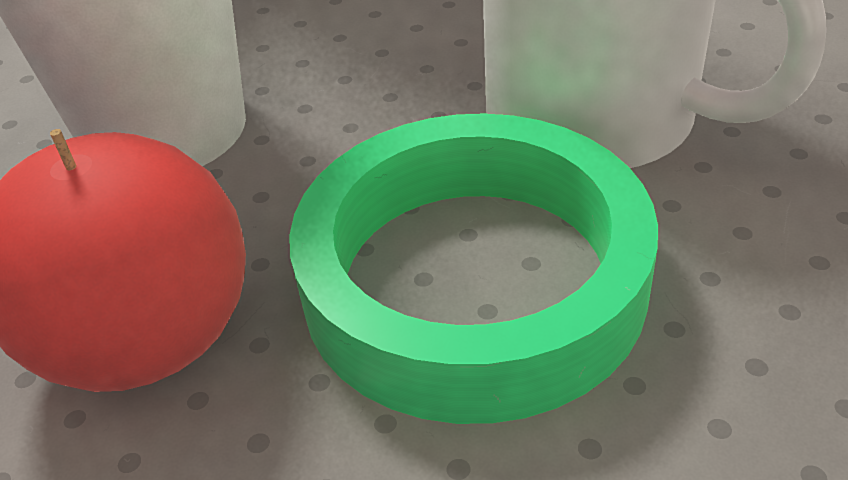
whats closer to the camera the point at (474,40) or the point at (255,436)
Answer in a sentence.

I'd say the point at (255,436).

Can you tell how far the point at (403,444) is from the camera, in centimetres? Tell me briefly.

Estimated at 21.4 centimetres.

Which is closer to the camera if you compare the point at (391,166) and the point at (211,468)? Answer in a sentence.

I'd say the point at (211,468).

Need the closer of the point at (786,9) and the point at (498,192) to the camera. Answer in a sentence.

That would be the point at (786,9).

